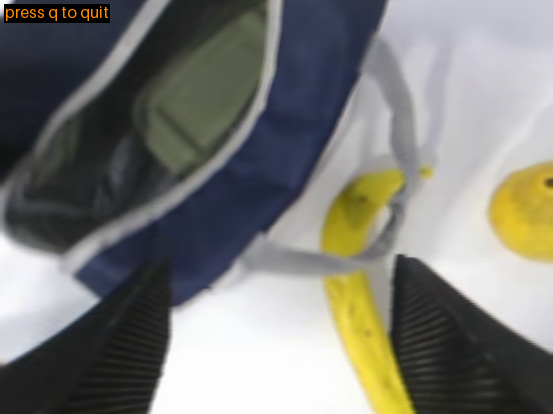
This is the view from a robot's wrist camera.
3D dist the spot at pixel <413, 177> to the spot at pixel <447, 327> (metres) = 0.258
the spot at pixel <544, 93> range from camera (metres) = 0.310
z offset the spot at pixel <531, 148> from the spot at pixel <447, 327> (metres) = 0.222
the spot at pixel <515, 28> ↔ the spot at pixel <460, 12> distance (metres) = 0.041
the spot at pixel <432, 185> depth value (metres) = 0.330
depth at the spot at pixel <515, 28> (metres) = 0.324
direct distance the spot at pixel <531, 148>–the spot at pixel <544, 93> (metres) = 0.039
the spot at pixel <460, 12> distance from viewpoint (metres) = 0.341
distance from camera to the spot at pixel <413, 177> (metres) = 0.331
